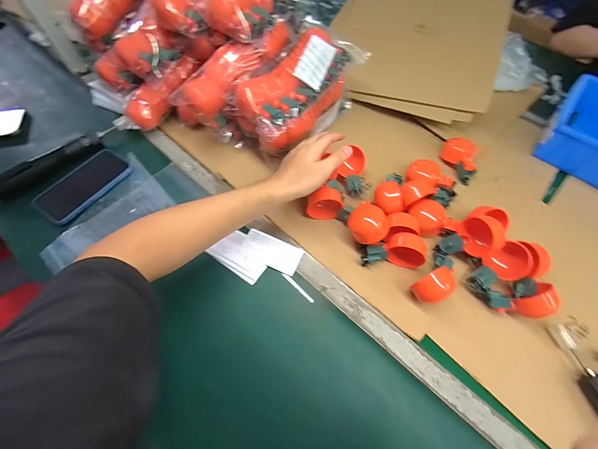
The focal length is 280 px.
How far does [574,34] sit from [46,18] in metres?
1.34

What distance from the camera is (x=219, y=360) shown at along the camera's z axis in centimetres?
39.0

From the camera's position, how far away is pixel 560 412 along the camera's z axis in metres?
0.39

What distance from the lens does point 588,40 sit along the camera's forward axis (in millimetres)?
752

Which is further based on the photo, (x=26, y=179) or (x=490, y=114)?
(x=490, y=114)

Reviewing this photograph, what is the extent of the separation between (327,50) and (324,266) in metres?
0.40

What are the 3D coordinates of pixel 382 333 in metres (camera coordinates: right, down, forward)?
(0.125, 0.165, 0.423)

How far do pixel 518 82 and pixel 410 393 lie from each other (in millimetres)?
747

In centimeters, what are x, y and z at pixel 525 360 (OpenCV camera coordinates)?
(33.8, 20.4, 42.1)

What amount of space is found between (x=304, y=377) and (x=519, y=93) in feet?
2.66

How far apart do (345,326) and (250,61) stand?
0.47 metres

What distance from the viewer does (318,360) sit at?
1.355 ft

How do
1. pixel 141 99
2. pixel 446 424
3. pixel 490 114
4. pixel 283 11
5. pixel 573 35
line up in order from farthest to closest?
pixel 573 35 → pixel 490 114 → pixel 141 99 → pixel 283 11 → pixel 446 424

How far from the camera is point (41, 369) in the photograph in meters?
0.18

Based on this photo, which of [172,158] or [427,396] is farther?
[172,158]

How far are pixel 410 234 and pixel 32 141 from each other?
0.78 meters

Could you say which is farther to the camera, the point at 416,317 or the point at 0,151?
the point at 0,151

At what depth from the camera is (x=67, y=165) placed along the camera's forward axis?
0.54 meters

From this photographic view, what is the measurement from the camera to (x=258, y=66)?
0.50 meters

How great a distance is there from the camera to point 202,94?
0.49 metres

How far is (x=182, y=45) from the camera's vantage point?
1.767 ft

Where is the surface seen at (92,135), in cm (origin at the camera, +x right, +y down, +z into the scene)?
(-42.1, -18.1, 57.3)

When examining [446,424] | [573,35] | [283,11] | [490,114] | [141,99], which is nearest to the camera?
[446,424]
